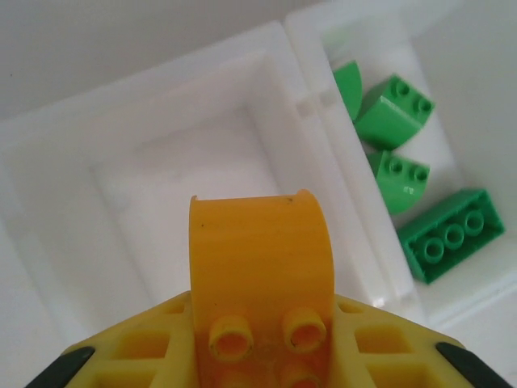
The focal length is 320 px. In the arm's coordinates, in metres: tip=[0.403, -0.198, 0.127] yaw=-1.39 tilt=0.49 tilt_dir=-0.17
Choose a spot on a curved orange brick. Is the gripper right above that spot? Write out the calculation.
Curved orange brick: at (260, 267)
Where the gripper would land: (264, 311)
Gap right in the image ≈ -0.005 m
Gap up in the image ≈ 0.018 m
Image right, in the arm's axes = (cos(yaw), sin(yaw)) = (cos(-1.39), sin(-1.39)) = (0.180, -0.984)
Image up, in the arm's axes = (-sin(yaw), cos(yaw)) = (0.984, 0.180)
Move = gap right * image right + gap up * image up = -0.005 * (0.180, -0.984) + 0.018 * (0.984, 0.180) = (0.017, 0.008) m
New position = tip + move = (0.403, -0.198) + (0.017, 0.008) = (0.420, -0.190) m
Length of the move = sqrt(0.017^2 + 0.008^2) = 0.019 m
Lined up (within 0.02 m)? 0.019 < 0.02, so yes
